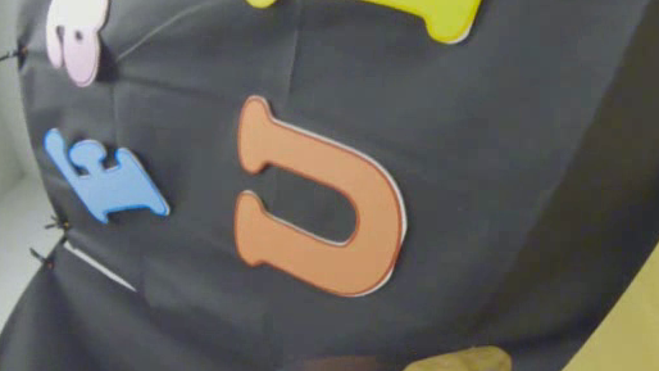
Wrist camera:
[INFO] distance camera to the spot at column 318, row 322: 71.5 centimeters.
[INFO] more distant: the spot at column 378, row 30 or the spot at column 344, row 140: The spot at column 344, row 140.
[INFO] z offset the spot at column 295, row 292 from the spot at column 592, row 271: 19.8 centimeters.
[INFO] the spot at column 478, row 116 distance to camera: 47.0 centimeters.
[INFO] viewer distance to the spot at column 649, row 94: 38.8 centimeters.
